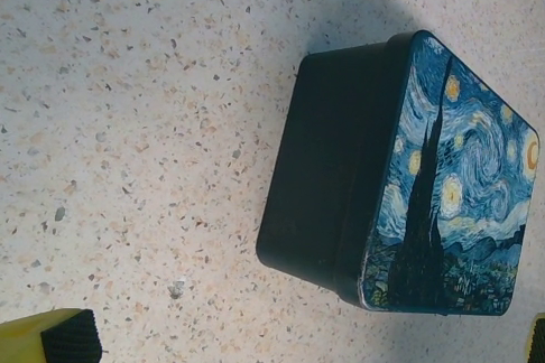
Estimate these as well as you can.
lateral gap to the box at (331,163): 10 millimeters to the right
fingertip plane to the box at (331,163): 122 millimeters
